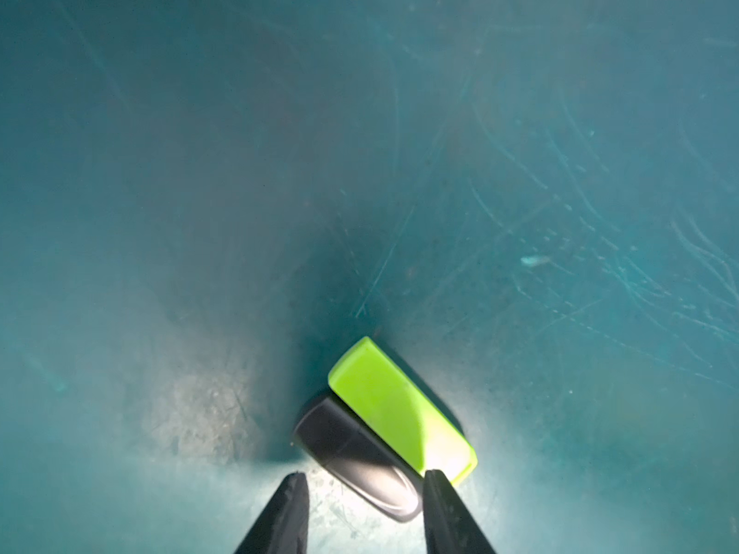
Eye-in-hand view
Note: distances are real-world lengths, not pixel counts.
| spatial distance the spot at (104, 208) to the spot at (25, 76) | 3.3 cm. |
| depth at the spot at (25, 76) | 7.9 cm. |
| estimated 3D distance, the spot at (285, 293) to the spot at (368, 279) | 2.6 cm. |
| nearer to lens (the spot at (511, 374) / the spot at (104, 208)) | The spot at (104, 208). |
